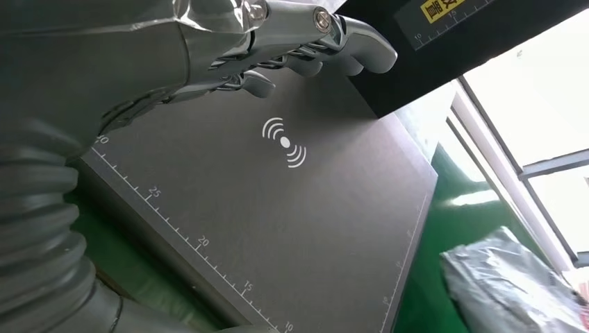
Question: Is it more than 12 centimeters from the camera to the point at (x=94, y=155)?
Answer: Yes

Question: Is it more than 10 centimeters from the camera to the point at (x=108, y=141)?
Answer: Yes

